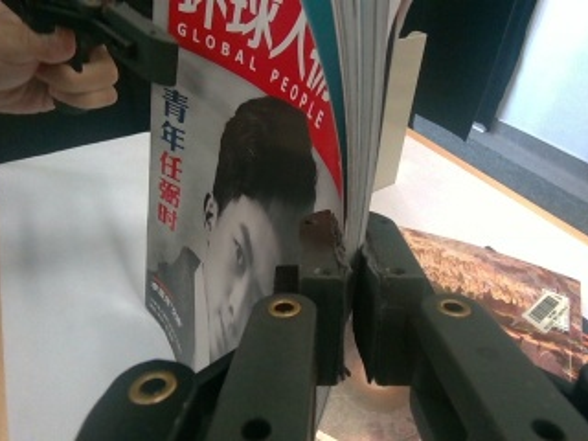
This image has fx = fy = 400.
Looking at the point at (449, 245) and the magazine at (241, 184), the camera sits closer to the magazine at (241, 184).
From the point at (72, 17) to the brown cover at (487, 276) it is 32.8 cm.
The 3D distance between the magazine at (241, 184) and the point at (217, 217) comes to 2.9 cm.
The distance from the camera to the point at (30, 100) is 28.2 cm.
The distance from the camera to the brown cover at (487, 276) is 31.7 cm.
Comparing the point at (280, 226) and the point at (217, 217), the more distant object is the point at (217, 217).
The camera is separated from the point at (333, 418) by 23.1 cm.
